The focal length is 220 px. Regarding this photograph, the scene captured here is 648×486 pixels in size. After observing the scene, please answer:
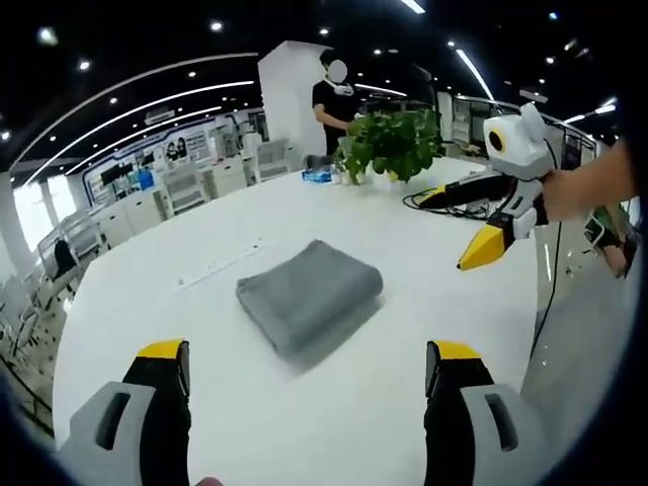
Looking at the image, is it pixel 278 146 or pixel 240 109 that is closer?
pixel 278 146

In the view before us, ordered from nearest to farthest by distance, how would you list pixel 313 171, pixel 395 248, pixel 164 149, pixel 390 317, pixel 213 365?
pixel 213 365 < pixel 390 317 < pixel 395 248 < pixel 313 171 < pixel 164 149

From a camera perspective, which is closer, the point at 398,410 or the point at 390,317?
the point at 398,410

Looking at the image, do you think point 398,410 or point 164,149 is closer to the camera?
point 398,410

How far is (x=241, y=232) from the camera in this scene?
0.59 m

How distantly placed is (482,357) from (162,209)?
290.8cm

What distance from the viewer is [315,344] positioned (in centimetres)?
25.9

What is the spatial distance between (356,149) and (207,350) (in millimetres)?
708

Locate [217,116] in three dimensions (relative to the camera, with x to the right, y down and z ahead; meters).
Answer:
(-2.887, -3.741, 4.849)

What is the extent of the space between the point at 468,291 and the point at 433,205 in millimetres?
175

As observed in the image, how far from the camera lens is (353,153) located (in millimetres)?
691

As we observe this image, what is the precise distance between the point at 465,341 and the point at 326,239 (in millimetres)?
367

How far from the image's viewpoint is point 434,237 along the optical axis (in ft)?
1.52

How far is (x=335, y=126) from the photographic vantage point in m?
1.43

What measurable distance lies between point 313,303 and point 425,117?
743 mm

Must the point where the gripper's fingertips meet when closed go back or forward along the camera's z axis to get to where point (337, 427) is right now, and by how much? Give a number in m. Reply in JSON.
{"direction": "forward", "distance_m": 0.044}

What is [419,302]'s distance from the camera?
1.013ft

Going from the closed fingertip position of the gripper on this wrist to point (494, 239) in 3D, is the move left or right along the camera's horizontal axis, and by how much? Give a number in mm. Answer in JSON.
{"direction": "right", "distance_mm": 154}

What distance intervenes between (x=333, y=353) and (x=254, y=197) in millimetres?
757

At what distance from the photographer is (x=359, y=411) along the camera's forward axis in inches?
7.19

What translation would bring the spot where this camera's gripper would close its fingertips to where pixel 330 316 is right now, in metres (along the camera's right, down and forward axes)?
(0.019, 0.039, 0.145)

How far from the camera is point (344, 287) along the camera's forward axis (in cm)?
29.9

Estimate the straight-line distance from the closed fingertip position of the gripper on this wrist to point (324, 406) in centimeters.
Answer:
14.6

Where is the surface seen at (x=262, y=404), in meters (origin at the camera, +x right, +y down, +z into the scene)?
(-0.065, 0.185, 0.197)

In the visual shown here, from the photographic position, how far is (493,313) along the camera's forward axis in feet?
0.82

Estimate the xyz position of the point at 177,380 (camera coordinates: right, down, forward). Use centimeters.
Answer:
(-5.7, 5.4, 6.1)

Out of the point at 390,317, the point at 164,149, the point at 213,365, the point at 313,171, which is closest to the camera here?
the point at 213,365
